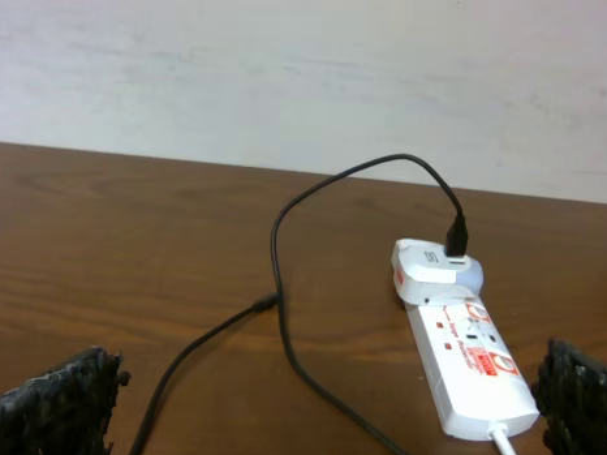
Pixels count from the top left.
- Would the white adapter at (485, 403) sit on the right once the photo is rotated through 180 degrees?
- no
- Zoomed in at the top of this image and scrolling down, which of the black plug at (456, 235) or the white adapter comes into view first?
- the black plug
